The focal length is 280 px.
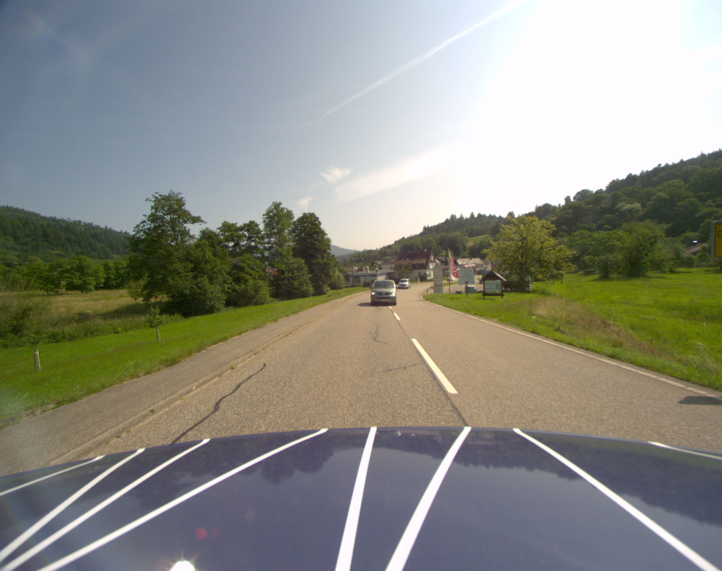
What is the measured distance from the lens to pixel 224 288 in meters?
46.5

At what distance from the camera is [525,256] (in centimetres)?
3751

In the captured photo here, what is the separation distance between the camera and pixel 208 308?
1653 inches

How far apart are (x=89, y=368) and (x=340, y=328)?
13.5 m

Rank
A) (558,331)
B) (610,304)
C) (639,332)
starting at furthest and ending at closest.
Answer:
(610,304), (639,332), (558,331)

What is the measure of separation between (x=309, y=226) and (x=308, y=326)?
196 ft

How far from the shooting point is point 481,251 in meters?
40.5

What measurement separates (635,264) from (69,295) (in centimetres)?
12916

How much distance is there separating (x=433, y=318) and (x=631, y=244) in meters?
61.9

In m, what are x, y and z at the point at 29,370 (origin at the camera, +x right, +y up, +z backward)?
(-19.63, -5.04, -17.45)

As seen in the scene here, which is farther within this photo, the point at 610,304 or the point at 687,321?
the point at 610,304

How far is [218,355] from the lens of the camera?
7025 mm

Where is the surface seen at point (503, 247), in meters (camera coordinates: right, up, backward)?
(18.77, 5.03, -35.62)

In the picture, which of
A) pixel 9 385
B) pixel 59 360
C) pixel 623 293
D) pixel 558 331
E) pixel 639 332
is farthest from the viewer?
pixel 623 293

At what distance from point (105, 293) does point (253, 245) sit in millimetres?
48469

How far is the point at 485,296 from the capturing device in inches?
1023

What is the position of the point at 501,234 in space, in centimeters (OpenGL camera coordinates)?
(2065, 739, -3996)

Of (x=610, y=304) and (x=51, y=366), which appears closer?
(x=51, y=366)

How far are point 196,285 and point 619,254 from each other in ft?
282

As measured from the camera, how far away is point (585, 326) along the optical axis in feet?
32.2

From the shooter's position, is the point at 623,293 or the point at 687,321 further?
the point at 623,293

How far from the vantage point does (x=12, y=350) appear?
23969 mm

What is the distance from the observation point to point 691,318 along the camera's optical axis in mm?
18552
